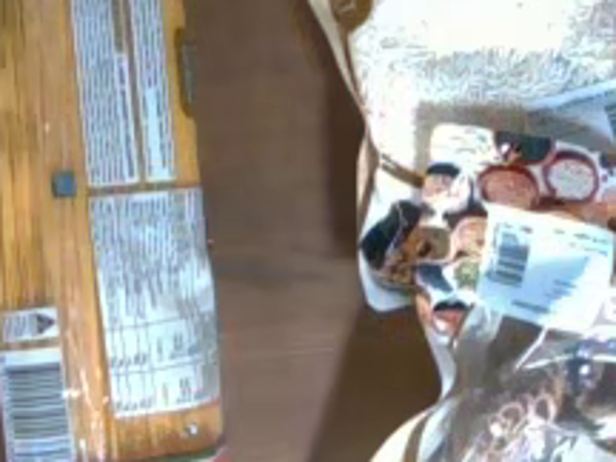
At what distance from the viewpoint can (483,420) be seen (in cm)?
34.8

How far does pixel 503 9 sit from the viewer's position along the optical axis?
350 millimetres

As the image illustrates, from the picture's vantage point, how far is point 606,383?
0.35 metres

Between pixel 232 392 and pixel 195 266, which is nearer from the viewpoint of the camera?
pixel 195 266

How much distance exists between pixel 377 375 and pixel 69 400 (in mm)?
121

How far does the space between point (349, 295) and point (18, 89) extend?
0.15 metres

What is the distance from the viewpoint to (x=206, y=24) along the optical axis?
375 millimetres

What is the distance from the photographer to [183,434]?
0.35 m

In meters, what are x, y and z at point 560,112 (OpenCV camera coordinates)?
(0.097, -0.045, 0.347)

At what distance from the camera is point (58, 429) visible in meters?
0.35

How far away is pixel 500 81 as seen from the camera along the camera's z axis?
0.35 m

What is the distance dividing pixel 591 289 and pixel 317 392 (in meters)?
0.12

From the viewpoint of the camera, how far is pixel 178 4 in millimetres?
353

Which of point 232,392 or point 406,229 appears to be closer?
point 406,229

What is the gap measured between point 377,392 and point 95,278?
12.4 cm

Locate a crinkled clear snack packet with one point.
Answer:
(566, 298)

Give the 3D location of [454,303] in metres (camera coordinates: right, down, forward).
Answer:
(0.056, 0.027, 0.352)
